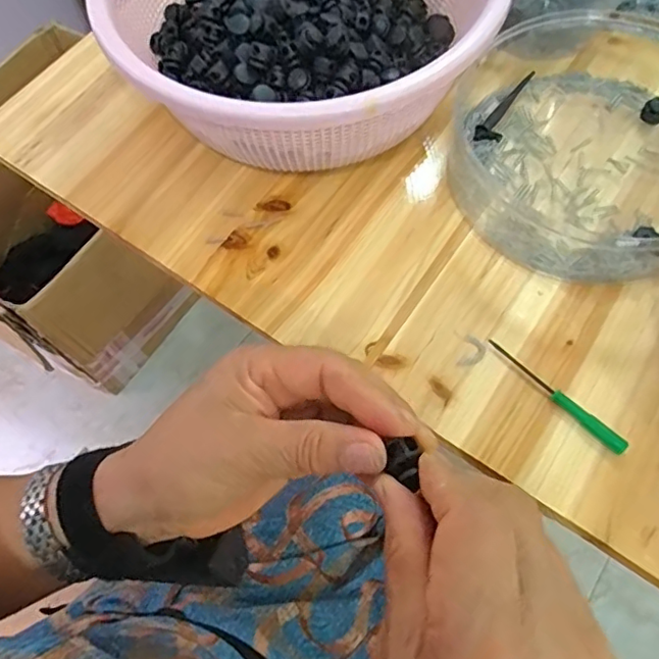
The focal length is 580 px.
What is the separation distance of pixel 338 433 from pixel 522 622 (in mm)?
94

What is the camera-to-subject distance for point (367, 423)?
22.6 centimetres

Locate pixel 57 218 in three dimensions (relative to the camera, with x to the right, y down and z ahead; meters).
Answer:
(-0.603, -0.246, 1.278)

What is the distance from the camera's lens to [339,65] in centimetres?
39.2

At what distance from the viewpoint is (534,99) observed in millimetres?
452

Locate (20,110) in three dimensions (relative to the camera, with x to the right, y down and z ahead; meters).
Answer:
(-0.259, -0.183, 0.483)

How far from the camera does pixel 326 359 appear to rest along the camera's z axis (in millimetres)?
239

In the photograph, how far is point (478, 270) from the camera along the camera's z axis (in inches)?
15.60

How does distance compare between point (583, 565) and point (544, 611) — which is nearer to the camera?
point (544, 611)

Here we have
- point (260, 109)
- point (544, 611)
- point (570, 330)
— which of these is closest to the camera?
point (544, 611)

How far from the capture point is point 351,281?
1.307 feet

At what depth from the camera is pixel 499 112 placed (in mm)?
444

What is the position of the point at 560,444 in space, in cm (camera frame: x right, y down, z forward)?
(13.8, 6.8, 34.3)

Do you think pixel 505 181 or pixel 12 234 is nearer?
pixel 505 181

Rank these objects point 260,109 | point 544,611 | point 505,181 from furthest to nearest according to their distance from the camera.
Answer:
point 505,181 > point 260,109 > point 544,611

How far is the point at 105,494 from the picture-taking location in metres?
0.250

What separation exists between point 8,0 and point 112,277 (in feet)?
2.513

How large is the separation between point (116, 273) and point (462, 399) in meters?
0.735

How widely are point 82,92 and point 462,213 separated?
1.097 feet

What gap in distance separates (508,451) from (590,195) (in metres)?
0.197

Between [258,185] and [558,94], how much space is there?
0.813 feet

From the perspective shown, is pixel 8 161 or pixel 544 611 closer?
pixel 544 611

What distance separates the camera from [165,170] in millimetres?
448
